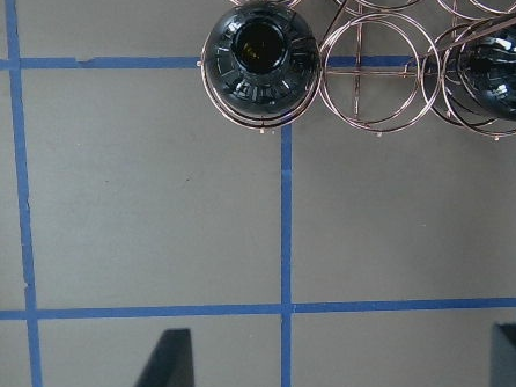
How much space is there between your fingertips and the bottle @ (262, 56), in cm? 13.0
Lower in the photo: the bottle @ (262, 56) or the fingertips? the fingertips
